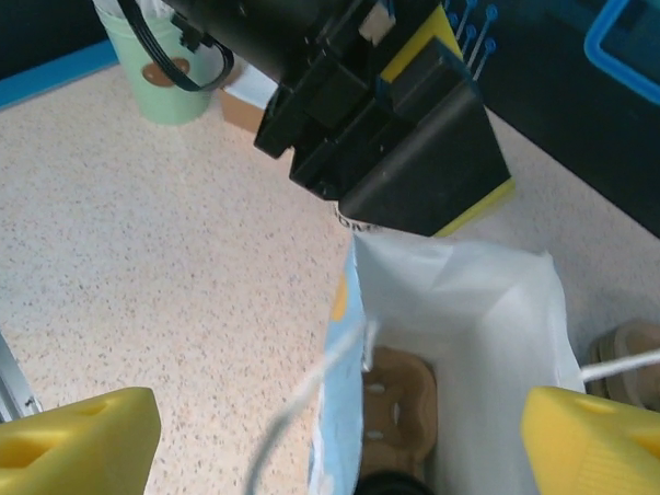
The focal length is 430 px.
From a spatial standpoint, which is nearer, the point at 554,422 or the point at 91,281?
the point at 554,422

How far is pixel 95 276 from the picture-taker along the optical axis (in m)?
0.488

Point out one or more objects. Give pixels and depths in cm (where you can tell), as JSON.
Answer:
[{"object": "carrier", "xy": [396, 404], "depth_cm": 43.8}, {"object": "lid", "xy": [396, 494]}]

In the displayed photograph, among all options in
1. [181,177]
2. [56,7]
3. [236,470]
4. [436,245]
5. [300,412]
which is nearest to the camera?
[436,245]

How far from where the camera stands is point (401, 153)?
13.7cm

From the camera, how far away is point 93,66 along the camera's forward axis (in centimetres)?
66.7

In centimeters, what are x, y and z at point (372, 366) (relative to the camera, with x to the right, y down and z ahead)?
(4.3, 11.9, 42.8)

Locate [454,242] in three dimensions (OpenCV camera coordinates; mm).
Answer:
(68, -3, 234)

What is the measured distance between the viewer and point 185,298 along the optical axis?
19.02 inches

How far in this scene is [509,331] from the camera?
0.266 metres

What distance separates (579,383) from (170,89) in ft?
1.819

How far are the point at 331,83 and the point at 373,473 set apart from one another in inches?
11.51

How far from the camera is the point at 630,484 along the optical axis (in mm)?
61

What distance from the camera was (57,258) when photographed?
49.5 cm

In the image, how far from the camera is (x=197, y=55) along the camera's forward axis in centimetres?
55.8

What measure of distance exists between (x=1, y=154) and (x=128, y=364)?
1.152ft

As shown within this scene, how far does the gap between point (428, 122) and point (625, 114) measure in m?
0.532

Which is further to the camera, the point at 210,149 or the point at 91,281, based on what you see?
the point at 210,149
